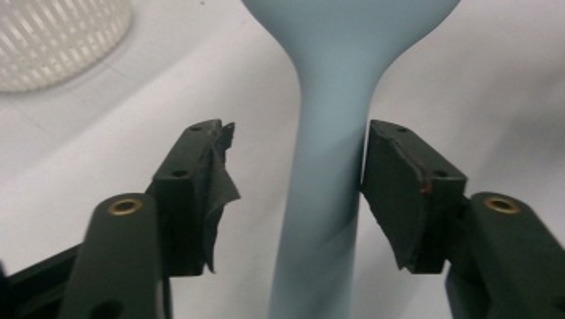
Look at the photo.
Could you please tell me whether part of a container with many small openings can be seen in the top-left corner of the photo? Yes, it can.
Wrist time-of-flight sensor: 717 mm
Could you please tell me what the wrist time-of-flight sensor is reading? The wrist time-of-flight sensor is reading 717 mm.
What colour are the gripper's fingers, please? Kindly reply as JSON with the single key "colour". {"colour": "black"}
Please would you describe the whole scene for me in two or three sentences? A smooth, pale blue object with a long stem that widens towards the top lies between two black gripper fingers. The surface beneath it is whitish, and part of a pale container with many small openings is visible in the top-left corner. The left finger has a ragged piece of dark material on its inner side.
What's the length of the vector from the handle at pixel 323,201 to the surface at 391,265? 7.8 cm
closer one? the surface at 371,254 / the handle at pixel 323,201 The handle at pixel 323,201
